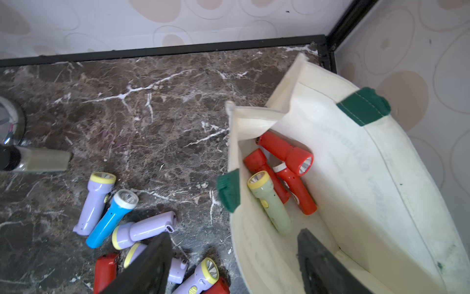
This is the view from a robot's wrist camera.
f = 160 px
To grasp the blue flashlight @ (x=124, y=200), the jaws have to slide left.
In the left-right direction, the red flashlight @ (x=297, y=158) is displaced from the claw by eleven centimetres right.
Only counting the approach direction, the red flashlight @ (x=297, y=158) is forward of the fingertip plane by twenty centimetres.
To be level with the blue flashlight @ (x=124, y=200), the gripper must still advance twenty centimetres.
